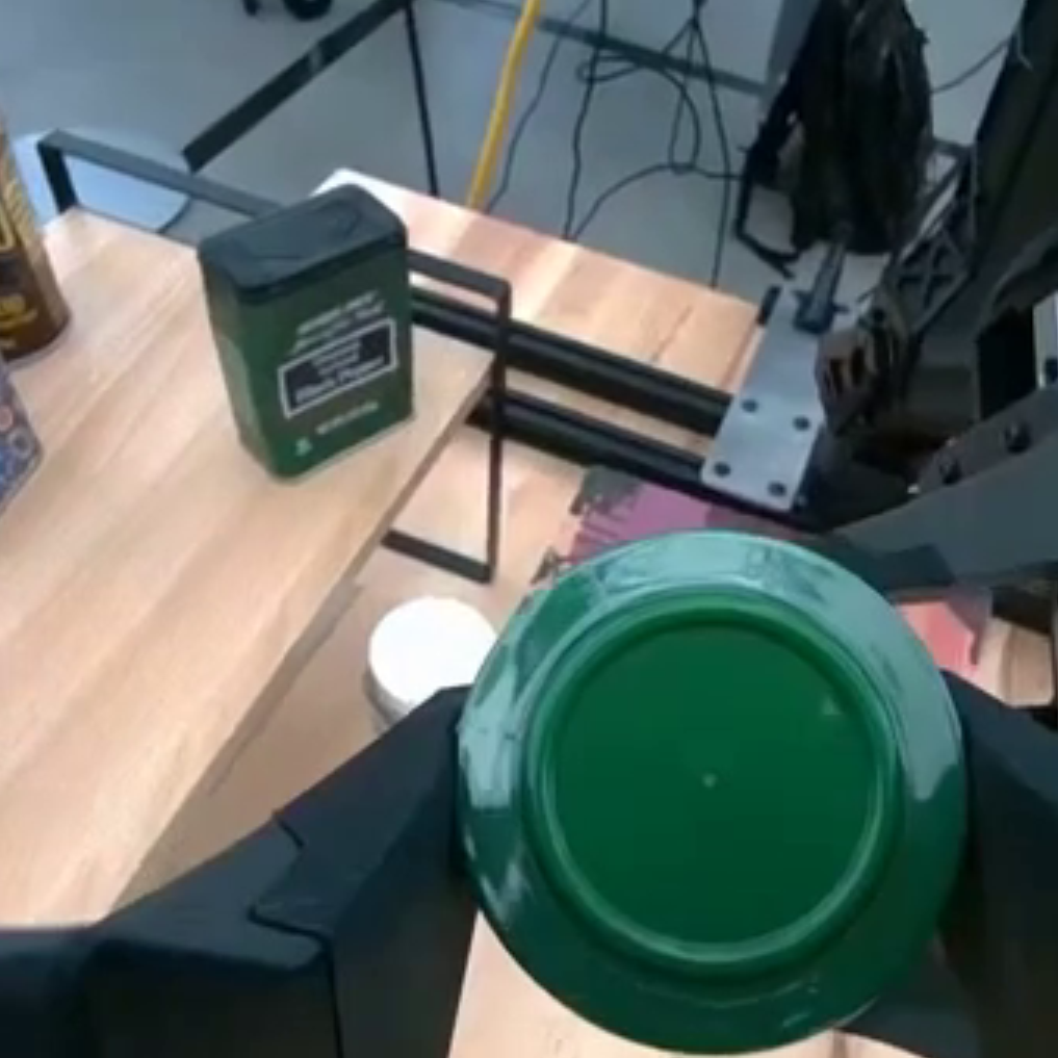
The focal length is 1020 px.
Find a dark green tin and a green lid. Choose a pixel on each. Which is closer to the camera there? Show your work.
Dark green tin: at (304, 269), depth: about 29.0 cm
Green lid: at (713, 781), depth: about 8.5 cm
Compare the depths: 8.5 < 29.0
Closer: green lid
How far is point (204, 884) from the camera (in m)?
0.064
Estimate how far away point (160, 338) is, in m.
0.378
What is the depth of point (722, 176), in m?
2.096
